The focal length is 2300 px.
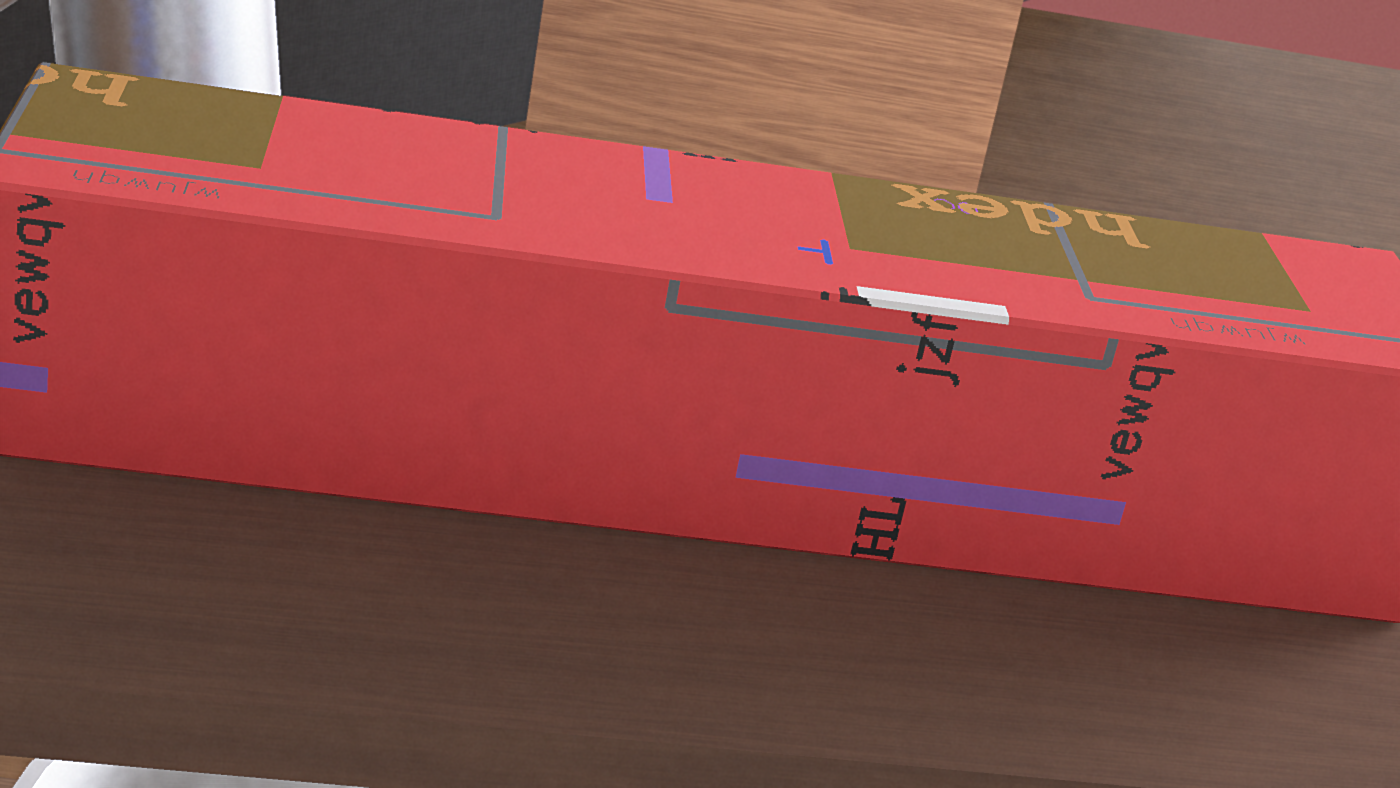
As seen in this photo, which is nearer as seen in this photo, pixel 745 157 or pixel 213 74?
pixel 213 74

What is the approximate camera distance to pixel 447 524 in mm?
318

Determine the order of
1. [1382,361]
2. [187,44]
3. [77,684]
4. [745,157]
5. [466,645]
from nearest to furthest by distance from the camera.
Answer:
[77,684] → [466,645] → [1382,361] → [187,44] → [745,157]

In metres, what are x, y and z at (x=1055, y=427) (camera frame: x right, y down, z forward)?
(0.049, 0.005, 0.319)

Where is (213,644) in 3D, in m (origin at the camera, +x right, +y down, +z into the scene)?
(-0.060, 0.031, 0.285)

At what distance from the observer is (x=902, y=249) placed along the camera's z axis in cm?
32.5

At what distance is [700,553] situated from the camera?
323 millimetres

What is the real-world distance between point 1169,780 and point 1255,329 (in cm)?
6.7

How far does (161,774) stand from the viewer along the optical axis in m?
0.419

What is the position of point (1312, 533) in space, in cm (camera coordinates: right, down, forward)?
(8.8, 2.0, 32.9)

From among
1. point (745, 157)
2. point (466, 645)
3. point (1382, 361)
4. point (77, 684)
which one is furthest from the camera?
point (745, 157)

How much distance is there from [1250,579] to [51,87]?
185 millimetres

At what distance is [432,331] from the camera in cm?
30.7

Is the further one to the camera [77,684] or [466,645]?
[466,645]

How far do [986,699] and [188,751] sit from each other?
103 millimetres

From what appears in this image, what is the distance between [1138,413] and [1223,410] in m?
0.012

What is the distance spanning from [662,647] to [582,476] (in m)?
0.031

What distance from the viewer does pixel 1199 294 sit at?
32.9 centimetres

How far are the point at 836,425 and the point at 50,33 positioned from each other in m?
3.062

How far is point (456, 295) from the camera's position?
30.5 cm

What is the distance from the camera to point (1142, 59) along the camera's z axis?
16.187 feet

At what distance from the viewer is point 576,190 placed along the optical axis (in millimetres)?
324
